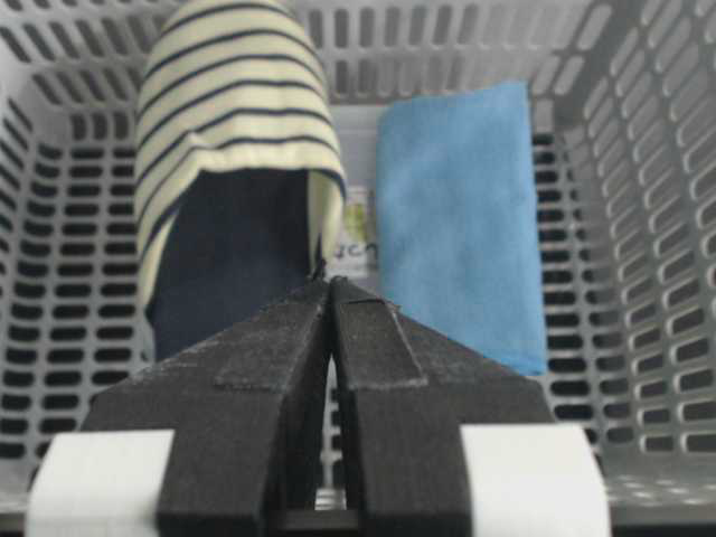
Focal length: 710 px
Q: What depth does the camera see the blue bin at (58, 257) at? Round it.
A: not in this picture
